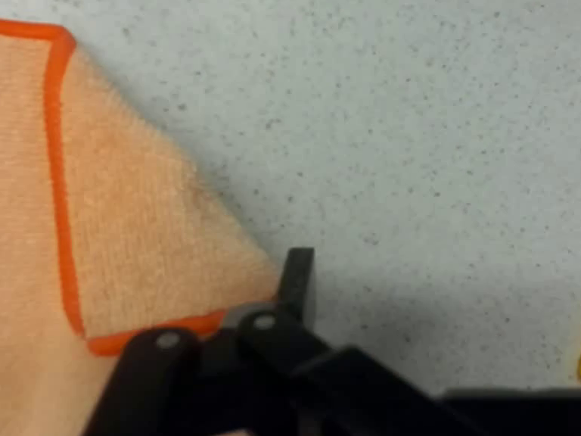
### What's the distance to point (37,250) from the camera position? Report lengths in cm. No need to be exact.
19 centimetres.

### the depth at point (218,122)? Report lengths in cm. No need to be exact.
20 centimetres.

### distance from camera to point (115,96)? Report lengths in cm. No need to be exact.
17 centimetres.

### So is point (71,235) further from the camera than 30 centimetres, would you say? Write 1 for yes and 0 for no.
0

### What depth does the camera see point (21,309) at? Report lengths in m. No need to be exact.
0.19 metres.

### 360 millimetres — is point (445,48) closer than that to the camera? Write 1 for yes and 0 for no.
1

